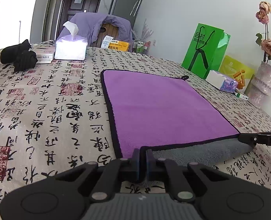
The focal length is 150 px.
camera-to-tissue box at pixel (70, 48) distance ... 0.381m
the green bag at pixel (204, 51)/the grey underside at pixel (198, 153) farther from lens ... the green bag
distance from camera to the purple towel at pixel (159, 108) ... 0.275m
